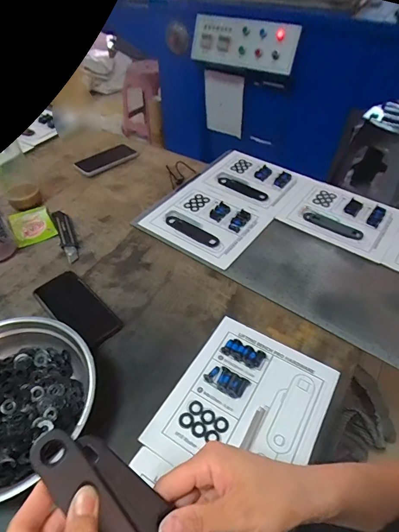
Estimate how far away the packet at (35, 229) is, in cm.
71.6
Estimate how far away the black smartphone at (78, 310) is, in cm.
56.1
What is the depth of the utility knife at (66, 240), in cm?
69.0
